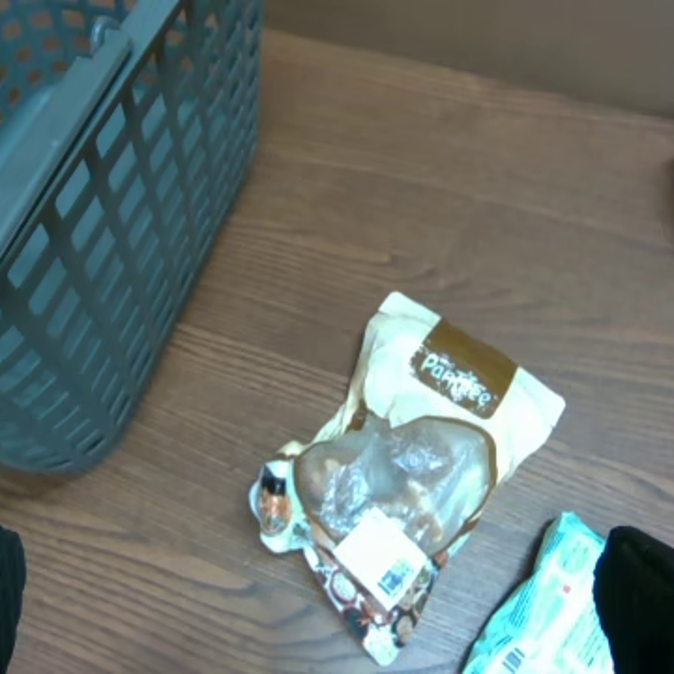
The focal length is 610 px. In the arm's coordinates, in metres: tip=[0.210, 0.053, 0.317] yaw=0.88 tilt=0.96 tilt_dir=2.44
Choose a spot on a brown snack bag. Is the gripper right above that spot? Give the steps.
Brown snack bag: at (369, 497)
Spot straight below the gripper: (295, 644)
Gap right in the image: about 0.046 m
Gap up in the image: about 0.084 m
Image right, in the arm's axes = (cos(yaw), sin(yaw)) = (cos(0.88), sin(0.88)) = (0.637, 0.771)
Image up, in the arm's axes = (-sin(yaw), cos(yaw)) = (-0.771, 0.637)
Move = gap right * image right + gap up * image up = 0.046 * (0.637, 0.771) + 0.084 * (-0.771, 0.637) = (-0.035, 0.089) m
Goal = tip + move = (0.210, 0.053) + (-0.035, 0.089) = (0.175, 0.142) m
Length of the move = sqrt((-0.035)^2 + 0.089^2) = 0.096 m
Lined up (within 0.02 m)? 0.096 >= 0.02, so no
